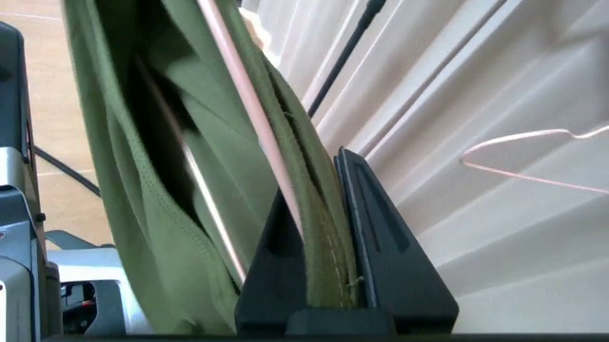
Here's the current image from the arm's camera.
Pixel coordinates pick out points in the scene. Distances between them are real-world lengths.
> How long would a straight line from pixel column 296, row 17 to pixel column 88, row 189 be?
97.6 cm
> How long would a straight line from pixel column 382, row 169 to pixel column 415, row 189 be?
13.0 cm
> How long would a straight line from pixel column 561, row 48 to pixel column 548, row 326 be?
55.2 cm
